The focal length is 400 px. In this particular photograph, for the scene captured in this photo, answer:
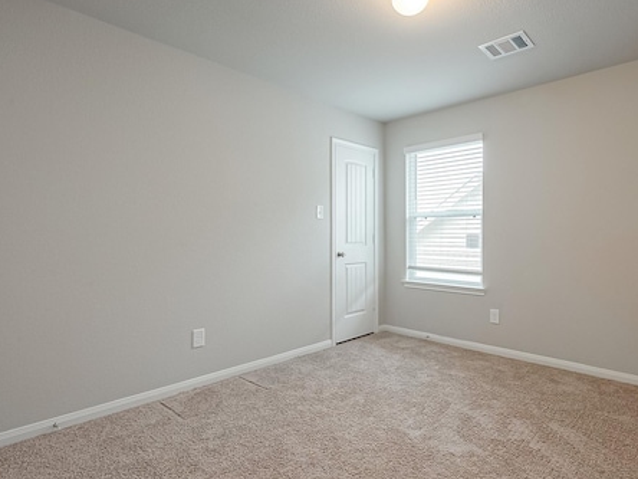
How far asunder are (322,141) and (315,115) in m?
0.26

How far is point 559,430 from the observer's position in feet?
7.21

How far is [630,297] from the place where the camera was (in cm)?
285

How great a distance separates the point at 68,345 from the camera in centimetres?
267

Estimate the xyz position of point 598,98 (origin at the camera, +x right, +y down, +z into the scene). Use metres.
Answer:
(2.30, -1.16, 3.03)

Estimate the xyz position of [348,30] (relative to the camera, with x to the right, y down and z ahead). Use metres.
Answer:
(0.21, -1.38, 2.68)

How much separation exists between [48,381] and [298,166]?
2.49 meters

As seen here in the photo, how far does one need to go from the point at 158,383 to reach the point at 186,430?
65cm

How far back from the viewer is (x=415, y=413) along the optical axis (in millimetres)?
2546

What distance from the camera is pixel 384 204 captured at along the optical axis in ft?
15.6

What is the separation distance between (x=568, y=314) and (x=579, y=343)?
0.25m

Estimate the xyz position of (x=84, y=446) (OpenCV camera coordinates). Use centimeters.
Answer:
(-129, 116, 239)

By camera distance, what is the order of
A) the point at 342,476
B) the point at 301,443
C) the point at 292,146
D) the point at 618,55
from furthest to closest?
the point at 292,146 → the point at 618,55 → the point at 301,443 → the point at 342,476

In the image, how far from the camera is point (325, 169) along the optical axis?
13.6 feet

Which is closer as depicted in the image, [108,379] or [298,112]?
[108,379]

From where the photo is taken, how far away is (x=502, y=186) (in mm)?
3660

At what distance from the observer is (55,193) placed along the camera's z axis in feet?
8.68

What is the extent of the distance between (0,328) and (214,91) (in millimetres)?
2119

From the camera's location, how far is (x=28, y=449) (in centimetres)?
240

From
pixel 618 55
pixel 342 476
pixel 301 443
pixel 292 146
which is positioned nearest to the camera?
pixel 342 476

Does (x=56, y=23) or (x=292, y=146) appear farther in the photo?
(x=292, y=146)

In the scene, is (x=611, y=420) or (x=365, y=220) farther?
(x=365, y=220)

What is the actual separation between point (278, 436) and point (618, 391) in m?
2.47
